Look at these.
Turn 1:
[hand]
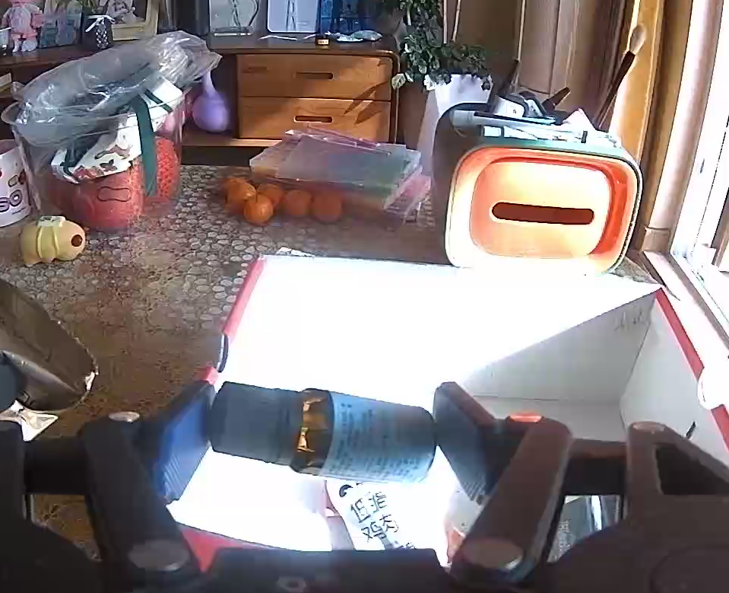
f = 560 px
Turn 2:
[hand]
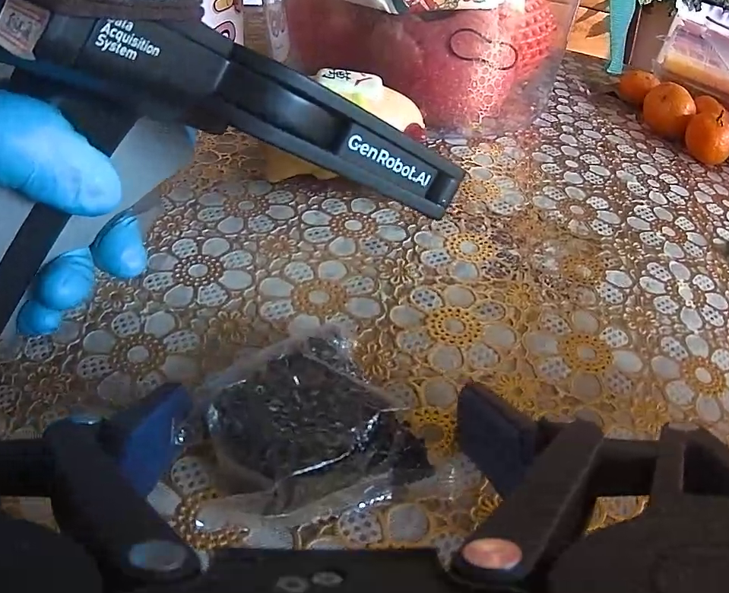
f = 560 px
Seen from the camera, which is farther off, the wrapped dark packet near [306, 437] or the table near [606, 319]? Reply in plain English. Looks like the table.
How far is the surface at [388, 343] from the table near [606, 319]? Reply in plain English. That's roughly 3.3 inches.
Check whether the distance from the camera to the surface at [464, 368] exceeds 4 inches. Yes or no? yes
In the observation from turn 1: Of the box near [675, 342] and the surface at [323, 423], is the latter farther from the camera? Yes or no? no
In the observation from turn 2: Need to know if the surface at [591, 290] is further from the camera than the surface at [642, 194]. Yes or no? no
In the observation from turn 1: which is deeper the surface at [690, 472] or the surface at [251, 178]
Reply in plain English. Looks like the surface at [251, 178].
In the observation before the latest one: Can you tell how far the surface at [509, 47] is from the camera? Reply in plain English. Around 67.5 inches.
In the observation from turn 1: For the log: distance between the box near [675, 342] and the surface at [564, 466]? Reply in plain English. Straight line: 11.1 inches.
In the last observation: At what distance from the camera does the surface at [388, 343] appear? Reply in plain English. Around 7.4 inches.
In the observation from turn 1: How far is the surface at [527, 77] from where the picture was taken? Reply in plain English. Around 65.2 inches.
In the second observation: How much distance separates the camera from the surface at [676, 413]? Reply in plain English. About 6.6 inches from the camera.
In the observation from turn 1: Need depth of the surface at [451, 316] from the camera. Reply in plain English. The camera is 14.7 inches from the surface at [451, 316].
